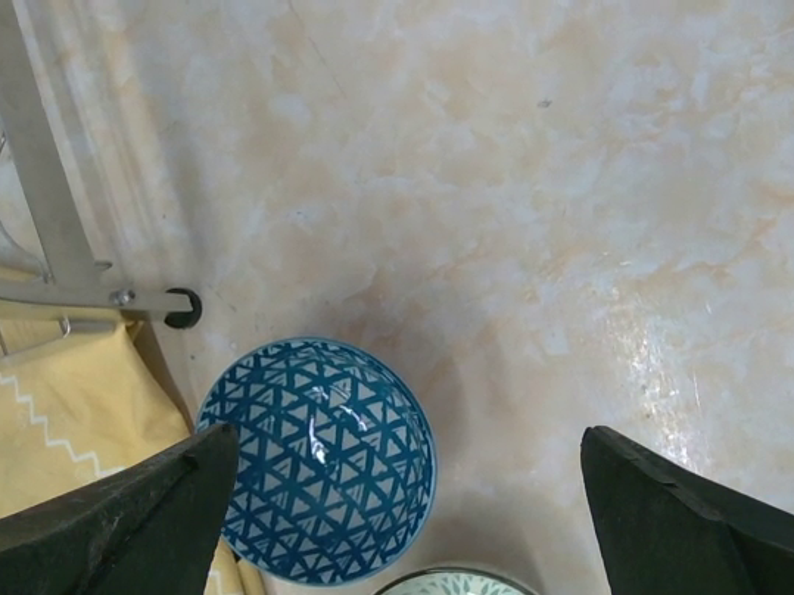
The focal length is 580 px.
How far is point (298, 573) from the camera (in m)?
0.270
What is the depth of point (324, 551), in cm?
28.3
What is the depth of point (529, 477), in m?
0.304
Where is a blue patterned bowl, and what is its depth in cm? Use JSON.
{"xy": [338, 472], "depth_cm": 31.0}
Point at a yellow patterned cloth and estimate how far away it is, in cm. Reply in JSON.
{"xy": [65, 416], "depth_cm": 31.7}
